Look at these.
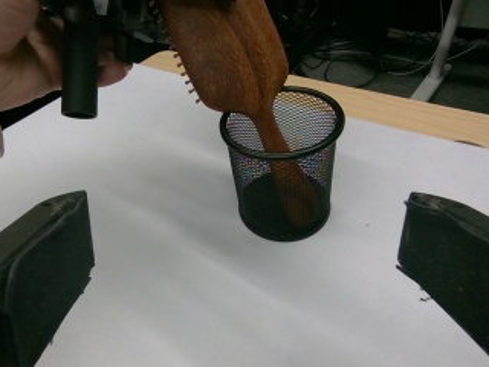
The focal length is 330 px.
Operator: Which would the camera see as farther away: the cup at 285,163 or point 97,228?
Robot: Farther: point 97,228
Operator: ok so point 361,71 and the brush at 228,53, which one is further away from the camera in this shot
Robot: Probably point 361,71.
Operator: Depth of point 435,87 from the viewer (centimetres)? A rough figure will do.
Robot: Close to 145 cm.
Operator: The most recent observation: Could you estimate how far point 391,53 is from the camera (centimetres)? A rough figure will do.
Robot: 179 cm.
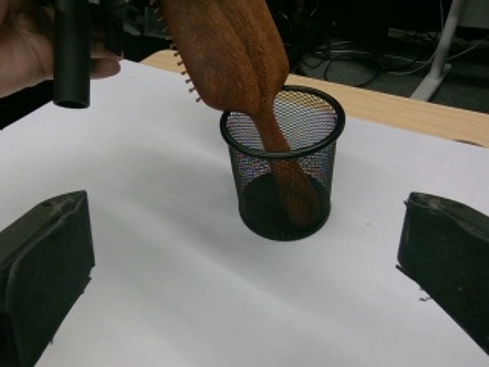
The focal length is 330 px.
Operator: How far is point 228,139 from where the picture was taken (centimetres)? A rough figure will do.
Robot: It's 23 cm away.
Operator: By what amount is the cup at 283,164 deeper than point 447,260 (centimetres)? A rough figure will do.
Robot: 15 cm.
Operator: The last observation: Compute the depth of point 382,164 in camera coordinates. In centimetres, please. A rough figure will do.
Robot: Maybe 34 cm.
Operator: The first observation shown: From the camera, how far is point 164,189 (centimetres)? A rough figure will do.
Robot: 35 cm from the camera.
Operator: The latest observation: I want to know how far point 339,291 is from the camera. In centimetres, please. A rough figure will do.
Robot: It's roughly 25 cm from the lens.
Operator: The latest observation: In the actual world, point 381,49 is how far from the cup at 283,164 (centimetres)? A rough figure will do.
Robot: It comes to 159 cm.
